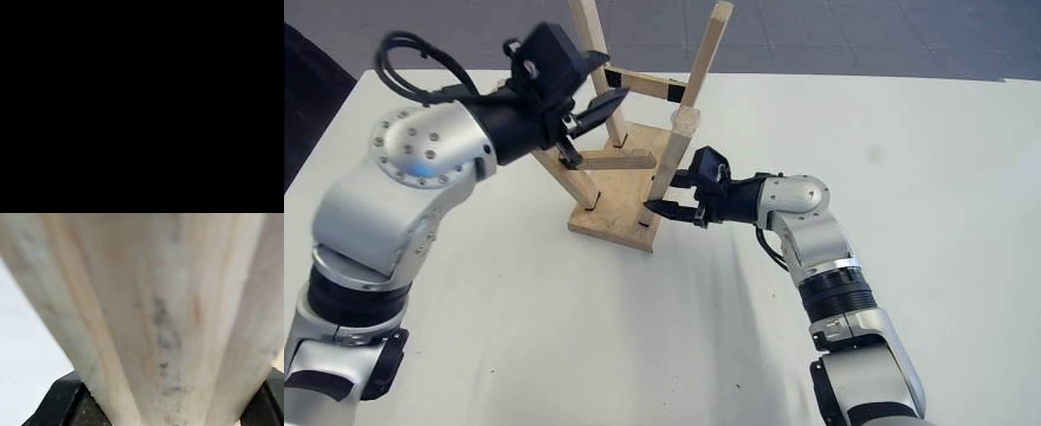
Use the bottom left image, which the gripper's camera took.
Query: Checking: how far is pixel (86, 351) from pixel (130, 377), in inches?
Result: 0.4 inches
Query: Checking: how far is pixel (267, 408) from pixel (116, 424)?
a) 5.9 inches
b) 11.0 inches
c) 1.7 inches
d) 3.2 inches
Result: c
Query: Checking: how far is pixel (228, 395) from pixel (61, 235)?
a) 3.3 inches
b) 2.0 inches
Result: b
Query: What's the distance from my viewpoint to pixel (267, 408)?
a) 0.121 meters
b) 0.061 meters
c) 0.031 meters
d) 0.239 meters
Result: b
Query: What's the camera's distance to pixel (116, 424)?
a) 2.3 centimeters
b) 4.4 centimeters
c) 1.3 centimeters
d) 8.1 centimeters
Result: d
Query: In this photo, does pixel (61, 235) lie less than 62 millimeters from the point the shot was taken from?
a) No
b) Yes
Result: b
